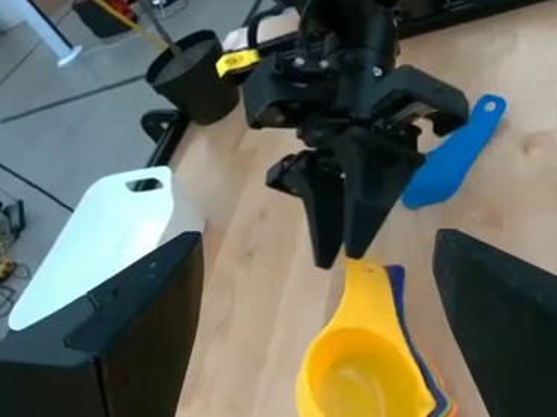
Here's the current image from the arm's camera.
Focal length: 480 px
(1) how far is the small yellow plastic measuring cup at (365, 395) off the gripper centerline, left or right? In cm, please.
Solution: Something like 4.5 cm right.
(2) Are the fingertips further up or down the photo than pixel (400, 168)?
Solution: In the photo, the fingertips appear further down.
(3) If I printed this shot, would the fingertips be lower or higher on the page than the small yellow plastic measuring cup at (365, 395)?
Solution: The fingertips are higher in the shot.
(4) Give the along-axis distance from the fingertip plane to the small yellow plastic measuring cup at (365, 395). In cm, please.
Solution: 14.0 cm more.
